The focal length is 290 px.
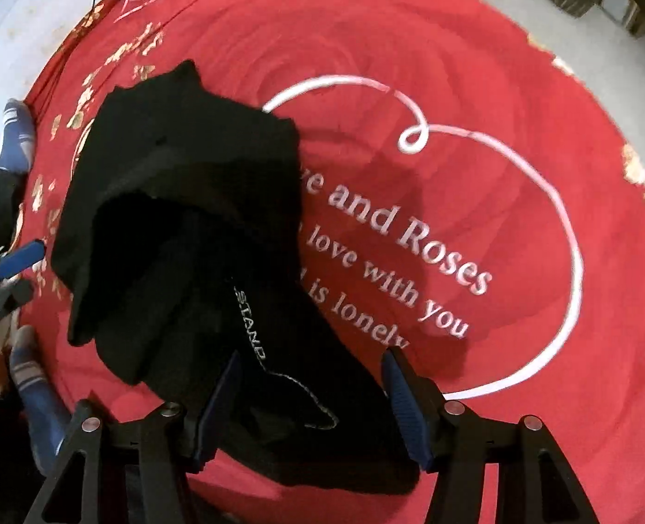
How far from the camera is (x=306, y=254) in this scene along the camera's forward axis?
5.96 inches

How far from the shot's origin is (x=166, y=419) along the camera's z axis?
6.2 cm

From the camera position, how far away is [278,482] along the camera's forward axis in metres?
0.143

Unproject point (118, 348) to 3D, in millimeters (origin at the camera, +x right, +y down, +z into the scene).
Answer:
(-147, 61, 160)

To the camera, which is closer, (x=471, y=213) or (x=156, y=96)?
(x=471, y=213)

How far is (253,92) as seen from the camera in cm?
16.7

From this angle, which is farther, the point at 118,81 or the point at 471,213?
the point at 118,81

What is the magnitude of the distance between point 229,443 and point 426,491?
5.07 inches

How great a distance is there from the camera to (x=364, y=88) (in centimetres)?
14.7

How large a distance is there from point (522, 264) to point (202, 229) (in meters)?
0.176

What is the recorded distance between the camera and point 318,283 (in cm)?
14.8

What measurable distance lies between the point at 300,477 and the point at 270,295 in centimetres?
11.7

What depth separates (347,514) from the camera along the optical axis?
0.428 feet

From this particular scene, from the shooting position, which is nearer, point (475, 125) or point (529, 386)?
point (529, 386)

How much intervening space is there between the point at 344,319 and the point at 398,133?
0.339 feet

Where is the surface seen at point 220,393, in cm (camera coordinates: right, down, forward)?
(-3.3, 4.3, 8.2)

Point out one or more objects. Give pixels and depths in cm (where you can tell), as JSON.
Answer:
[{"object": "red cloth", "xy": [473, 107], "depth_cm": 13.4}, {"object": "pants", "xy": [182, 191]}, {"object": "blue sock", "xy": [17, 126]}]

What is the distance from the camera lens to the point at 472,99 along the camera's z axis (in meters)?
0.135
